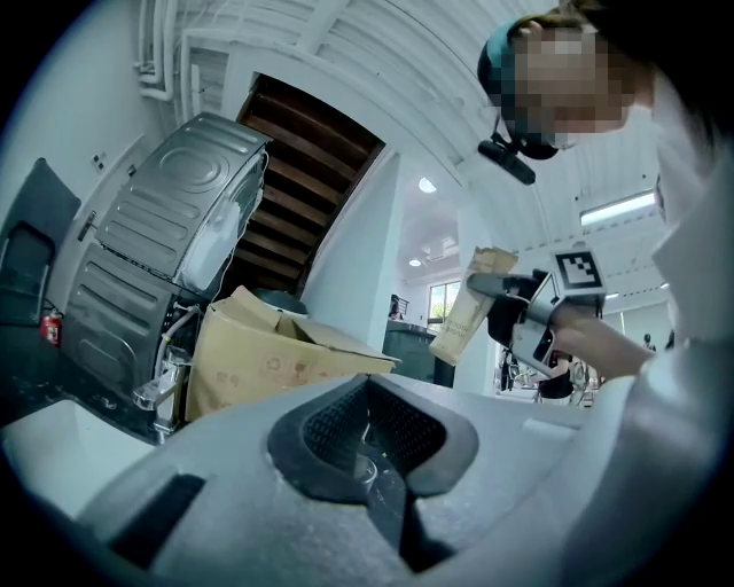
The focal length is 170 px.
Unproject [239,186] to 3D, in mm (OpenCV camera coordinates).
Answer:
(-609, -490, 640)

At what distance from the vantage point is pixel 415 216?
3984 millimetres

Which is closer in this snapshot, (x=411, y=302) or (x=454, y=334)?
(x=454, y=334)

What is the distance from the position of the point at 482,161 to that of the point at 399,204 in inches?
40.67

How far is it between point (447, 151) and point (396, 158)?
0.542 metres

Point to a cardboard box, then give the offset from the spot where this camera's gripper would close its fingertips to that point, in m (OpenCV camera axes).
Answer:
[270,358], offset (-0.228, 0.102, 0.237)

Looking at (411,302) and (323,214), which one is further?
(411,302)

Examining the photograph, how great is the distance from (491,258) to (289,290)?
246.3 centimetres

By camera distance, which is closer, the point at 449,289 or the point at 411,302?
the point at 449,289

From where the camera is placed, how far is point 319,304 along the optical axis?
5.041 ft

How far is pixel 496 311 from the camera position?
0.237 metres

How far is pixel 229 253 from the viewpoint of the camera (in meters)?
0.838

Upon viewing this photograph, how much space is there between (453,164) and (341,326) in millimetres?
1869

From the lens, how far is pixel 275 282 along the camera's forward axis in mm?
2242

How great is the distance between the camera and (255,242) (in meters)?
1.751

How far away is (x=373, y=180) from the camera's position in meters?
1.595

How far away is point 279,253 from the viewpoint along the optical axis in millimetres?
1905

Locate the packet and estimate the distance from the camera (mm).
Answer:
(469, 319), 247 mm

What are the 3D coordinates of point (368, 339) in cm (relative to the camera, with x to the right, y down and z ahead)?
(0.4, 22.9, 76.9)

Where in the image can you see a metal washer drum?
(171, 258)
